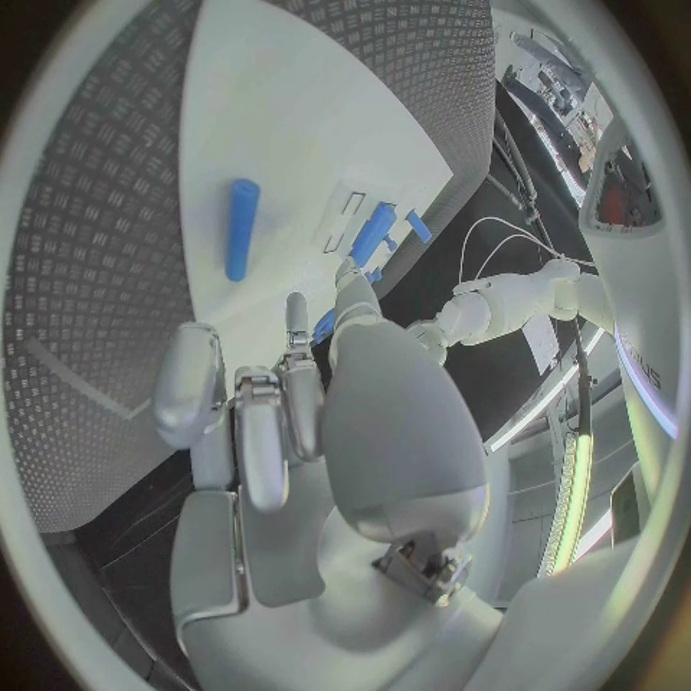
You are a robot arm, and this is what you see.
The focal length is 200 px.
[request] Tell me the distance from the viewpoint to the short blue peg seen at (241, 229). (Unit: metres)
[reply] around 0.086 metres
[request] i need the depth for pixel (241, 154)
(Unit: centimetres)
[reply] around 6.8 centimetres
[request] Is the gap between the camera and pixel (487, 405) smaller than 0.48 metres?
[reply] no
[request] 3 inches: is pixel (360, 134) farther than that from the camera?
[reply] yes
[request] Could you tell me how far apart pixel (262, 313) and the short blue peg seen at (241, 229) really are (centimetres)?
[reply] around 12.0 centimetres
